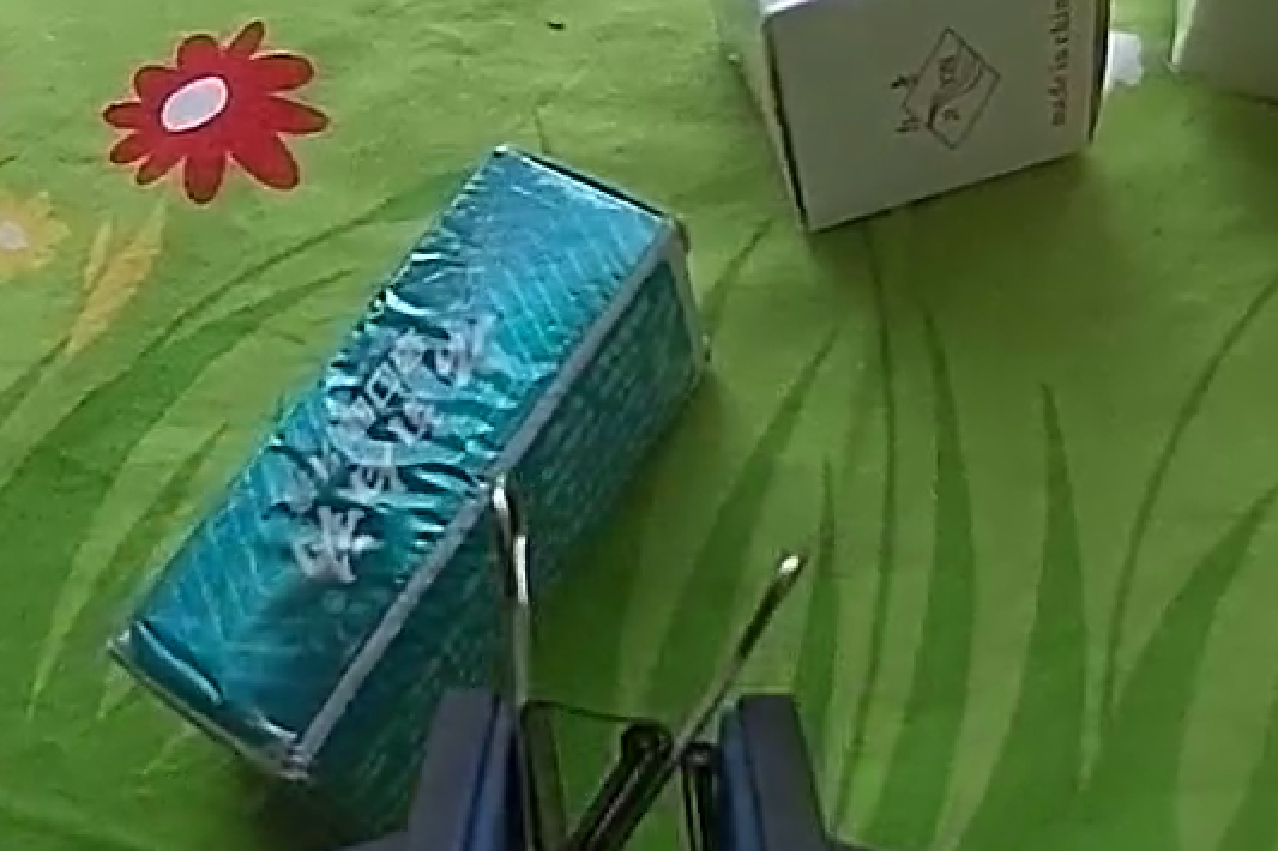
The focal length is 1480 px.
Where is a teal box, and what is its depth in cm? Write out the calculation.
Position in the image: (526, 343)
Edge pixels: (240, 751), (624, 195)
Apparent span = √((624 − 240)² + (751 − 195)²) = 676 px
Actual span ≈ 6.9 cm
Depth = focal length × actual span / apparent span = 1480 × 6.9 / 676 = 15.1 cm
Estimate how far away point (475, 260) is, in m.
0.15
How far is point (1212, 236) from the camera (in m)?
0.18
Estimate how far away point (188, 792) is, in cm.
16.2
